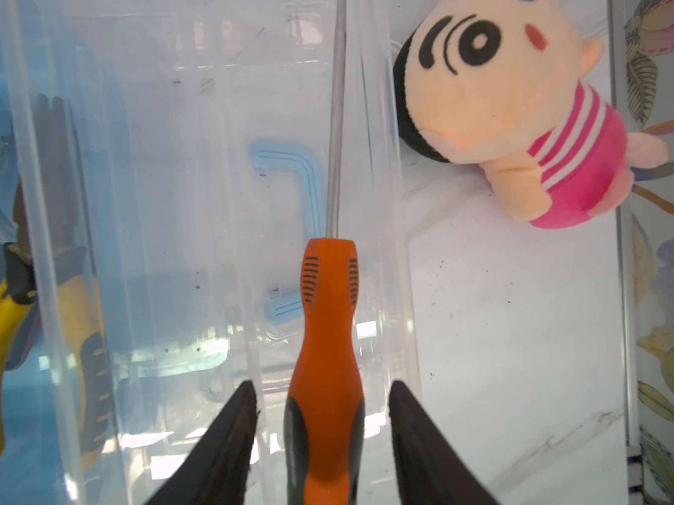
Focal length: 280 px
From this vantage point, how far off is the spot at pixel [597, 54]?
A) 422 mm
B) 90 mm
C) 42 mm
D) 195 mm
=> D)
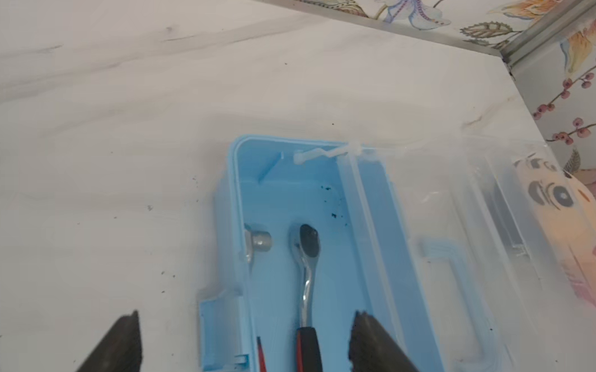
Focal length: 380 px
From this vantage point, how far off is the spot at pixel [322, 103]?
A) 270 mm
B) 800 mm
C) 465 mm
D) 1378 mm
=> C)
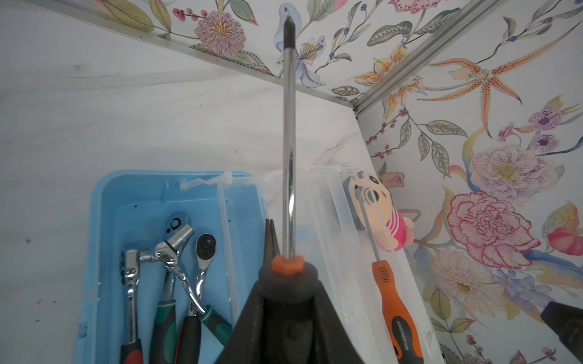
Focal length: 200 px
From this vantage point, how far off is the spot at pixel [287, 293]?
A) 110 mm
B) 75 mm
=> B)
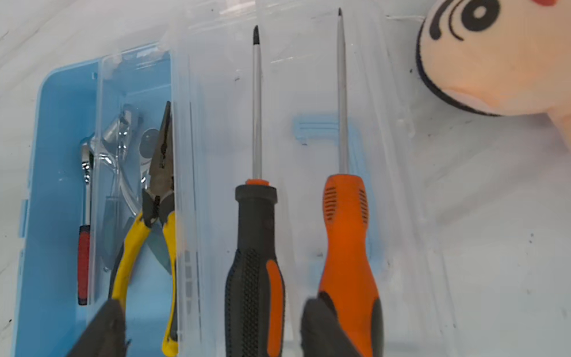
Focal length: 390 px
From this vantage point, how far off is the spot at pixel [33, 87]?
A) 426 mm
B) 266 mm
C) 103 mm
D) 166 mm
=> A)
